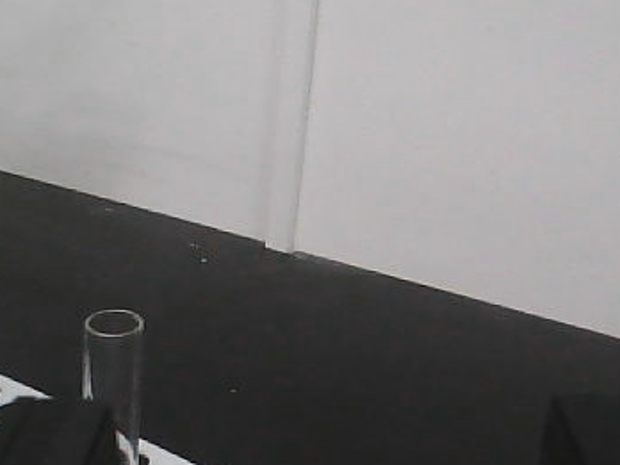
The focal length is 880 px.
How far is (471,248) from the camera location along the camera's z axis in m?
0.795

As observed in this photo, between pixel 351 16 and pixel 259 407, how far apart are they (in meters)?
0.377

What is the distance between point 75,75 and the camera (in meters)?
0.935

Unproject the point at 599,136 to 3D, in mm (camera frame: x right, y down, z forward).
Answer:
(238, -79, 722)

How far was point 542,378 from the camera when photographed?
0.671 m

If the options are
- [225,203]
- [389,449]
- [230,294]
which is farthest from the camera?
[225,203]

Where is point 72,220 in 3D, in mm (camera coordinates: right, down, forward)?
(-239, -12, 902)

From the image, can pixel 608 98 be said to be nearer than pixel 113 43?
Yes

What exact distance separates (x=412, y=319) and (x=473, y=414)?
155 mm

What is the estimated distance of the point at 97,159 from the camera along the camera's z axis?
3.121 feet

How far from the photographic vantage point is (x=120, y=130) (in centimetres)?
93.0

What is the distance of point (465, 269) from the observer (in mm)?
803

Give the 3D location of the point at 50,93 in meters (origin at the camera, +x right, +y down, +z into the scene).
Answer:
(-0.276, -0.149, 0.955)

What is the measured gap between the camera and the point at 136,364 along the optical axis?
0.284 meters

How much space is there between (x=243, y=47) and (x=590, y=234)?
364mm

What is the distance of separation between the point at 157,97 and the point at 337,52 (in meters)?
0.204

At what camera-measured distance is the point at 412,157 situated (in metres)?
0.798

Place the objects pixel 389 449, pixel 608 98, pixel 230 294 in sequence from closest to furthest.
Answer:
pixel 389 449, pixel 608 98, pixel 230 294

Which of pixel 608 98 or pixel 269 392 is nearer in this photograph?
pixel 269 392

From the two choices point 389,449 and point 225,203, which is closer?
point 389,449

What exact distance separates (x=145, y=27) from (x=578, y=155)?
439mm

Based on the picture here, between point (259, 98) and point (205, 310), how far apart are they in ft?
0.759

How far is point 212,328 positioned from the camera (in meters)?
0.698
